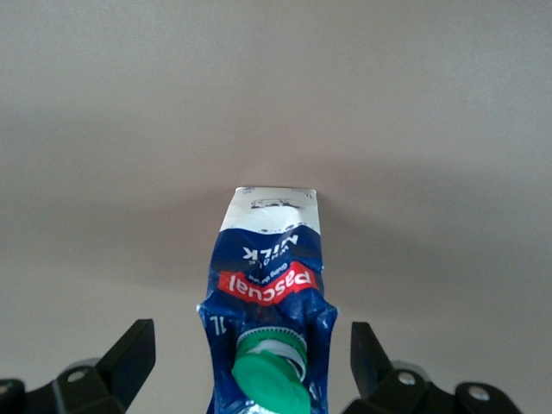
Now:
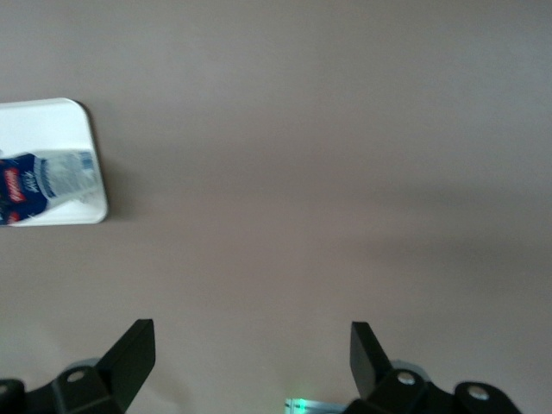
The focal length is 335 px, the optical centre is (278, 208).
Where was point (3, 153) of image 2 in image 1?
out of view
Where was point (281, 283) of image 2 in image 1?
[172, 367]
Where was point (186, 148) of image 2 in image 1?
[2, 137]
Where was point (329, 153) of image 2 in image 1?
[260, 177]
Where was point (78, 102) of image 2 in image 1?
out of view
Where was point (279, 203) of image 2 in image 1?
[170, 250]
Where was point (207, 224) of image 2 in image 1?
[48, 270]
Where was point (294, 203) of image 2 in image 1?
[196, 251]
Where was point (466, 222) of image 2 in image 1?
[465, 304]
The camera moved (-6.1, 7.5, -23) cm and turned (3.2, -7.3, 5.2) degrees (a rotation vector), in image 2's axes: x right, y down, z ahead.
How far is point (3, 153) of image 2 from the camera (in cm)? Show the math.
In image 1: out of view, so can't triangulate
Depth ≈ 60.8 cm
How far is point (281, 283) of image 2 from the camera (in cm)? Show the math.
In image 1: (172, 367)
Lens distortion: small
Without the rotation = (172, 367) rotated by (-3.2, 7.3, -5.2) degrees = (230, 393)
Disparity in y = 393 - 283 = 110 px
Pixels from centre = 393 - 208 = 185 px
Depth = (focal length · move down - pixels from centre · move ahead) / disparity = (335 · 7.5 - 185 · (-23)) / 110 = (2512.5 - (-4255)) / 110 = 6767.5 / 110 = 61.5 cm
